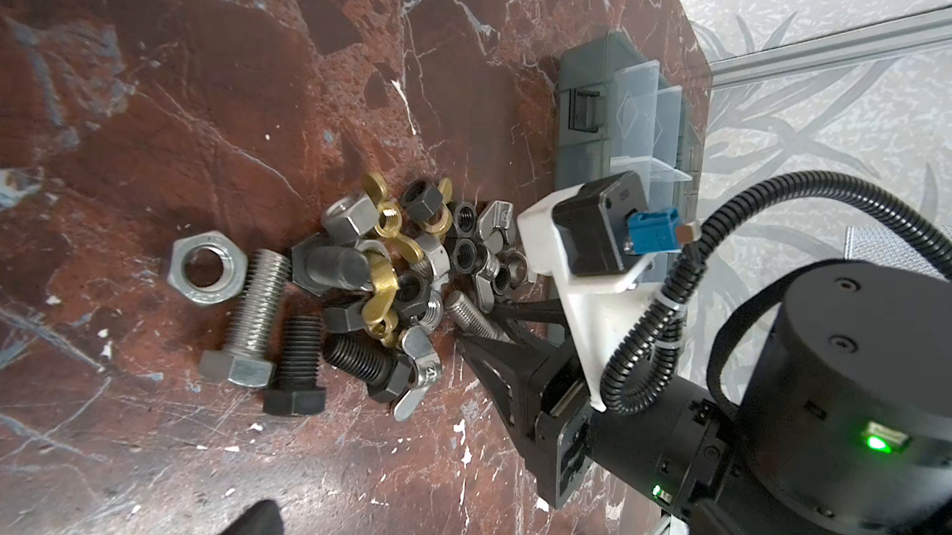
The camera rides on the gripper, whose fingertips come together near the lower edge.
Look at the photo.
Prompt: What depth would a depth sensor at the camera report for the containers located at (593, 99)? Measure in cm. Number only.
Response: 30.1

Prompt: Could you estimate how far the large silver hex nut located at (206, 270) is from the fingertips of the gripper? Measure in cm. Number only.
Response: 13.8

Prompt: Please say if the containers located at (593, 99) is on the left or right of the tool.
Response: right

Prompt: According to the camera on the gripper, do we move up or down to point at the containers located at (593, 99)?
Response: up

